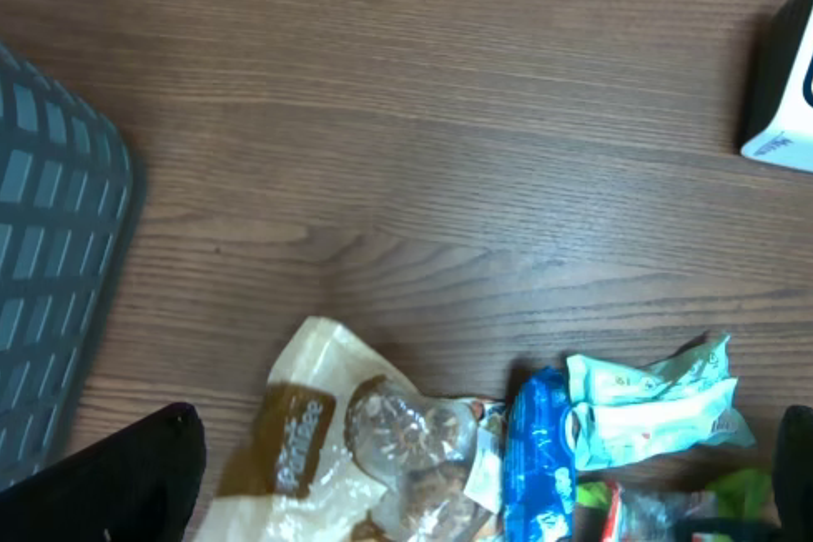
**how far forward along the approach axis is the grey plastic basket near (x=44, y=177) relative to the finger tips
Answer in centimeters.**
About 18.6cm, forward only.

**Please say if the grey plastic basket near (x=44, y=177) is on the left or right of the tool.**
Hmm, left.

